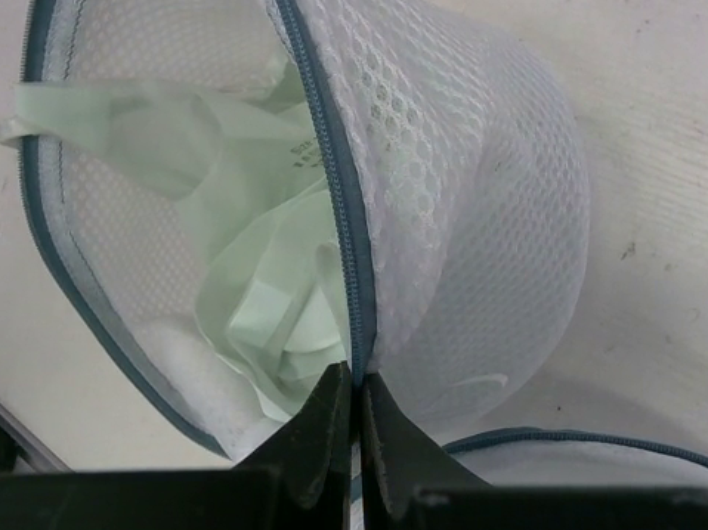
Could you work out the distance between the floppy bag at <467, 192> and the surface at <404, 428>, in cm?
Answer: ~7.1 cm
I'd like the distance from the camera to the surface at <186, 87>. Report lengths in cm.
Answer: ~19.9 cm
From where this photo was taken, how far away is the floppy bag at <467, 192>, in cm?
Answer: ~14.7 cm
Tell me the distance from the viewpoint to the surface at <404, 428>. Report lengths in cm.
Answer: ~9.7 cm
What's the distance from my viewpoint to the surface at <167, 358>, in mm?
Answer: ~207 mm
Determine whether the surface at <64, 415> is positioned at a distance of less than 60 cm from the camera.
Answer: Yep
